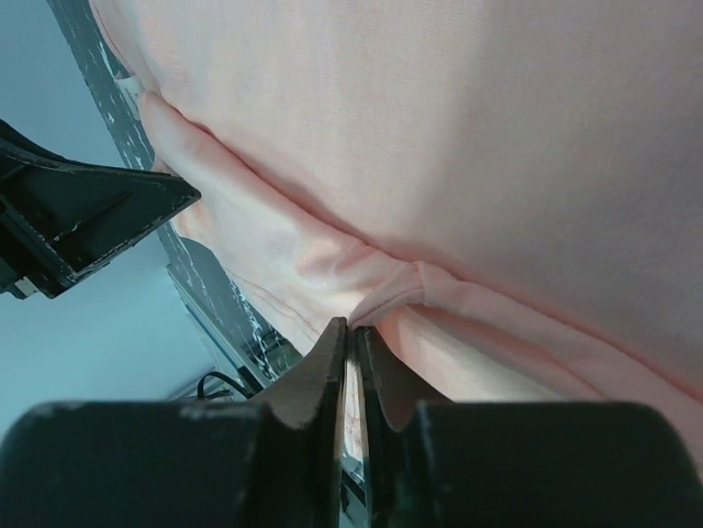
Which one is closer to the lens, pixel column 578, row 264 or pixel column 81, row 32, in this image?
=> Pixel column 578, row 264
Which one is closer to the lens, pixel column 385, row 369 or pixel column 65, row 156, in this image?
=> Pixel column 385, row 369
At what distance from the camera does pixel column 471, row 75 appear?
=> 0.084m
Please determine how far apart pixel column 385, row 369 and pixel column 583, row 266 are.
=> 0.047m
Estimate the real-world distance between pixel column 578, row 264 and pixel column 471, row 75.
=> 0.043m
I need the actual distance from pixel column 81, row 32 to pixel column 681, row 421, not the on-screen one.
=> 0.413m
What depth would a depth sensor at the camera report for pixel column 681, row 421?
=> 0.084m
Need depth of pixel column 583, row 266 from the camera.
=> 0.086m
